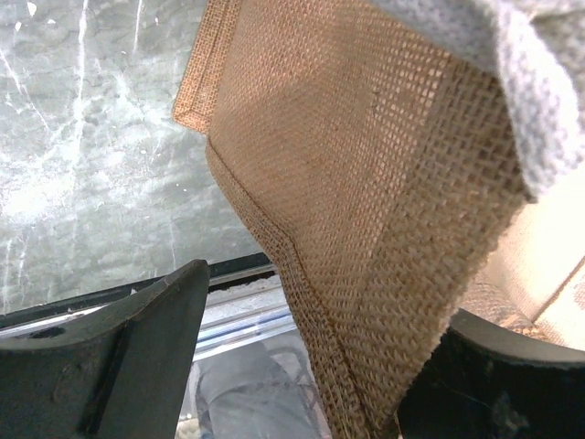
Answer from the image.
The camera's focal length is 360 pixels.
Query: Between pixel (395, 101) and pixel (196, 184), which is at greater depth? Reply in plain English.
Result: Pixel (196, 184).
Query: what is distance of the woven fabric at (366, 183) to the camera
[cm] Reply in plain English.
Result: Estimated at 9.1 centimetres.
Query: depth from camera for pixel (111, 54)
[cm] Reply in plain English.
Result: Somewhere near 22.8 centimetres.
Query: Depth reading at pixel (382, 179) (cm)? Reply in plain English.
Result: 8.6 centimetres from the camera.
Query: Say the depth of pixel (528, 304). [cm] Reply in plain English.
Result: Close to 15.7 centimetres.
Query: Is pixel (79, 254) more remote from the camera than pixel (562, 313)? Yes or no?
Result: yes
